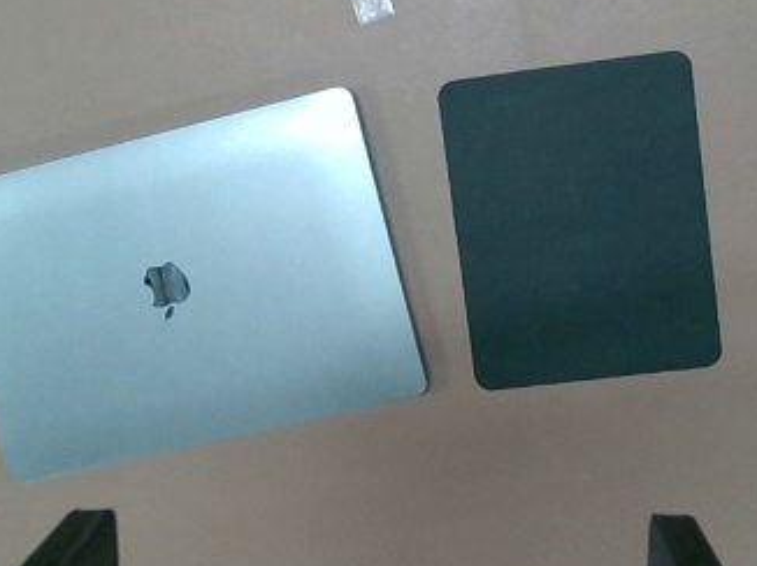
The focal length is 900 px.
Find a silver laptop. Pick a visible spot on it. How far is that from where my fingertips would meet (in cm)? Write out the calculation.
Where the fingertips would meet: pixel (385, 535), depth ≈ 16.4 cm
Silver laptop: pixel (184, 288), depth ≈ 59.9 cm
Ahead = object depth - fingertip depth = 59.9 - 16.4 = 43.5 cm
Right of the fingertips ≈ -16.1 cm
Down from the fingertips ≈ 0.0 cm
Straight-line distance = √(ahead² + right² + down²) = √(43.5² + (-16.1)² + 0.0²) = 46.4 cm
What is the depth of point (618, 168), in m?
0.58
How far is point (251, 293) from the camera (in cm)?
59.7
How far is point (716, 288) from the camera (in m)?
0.59
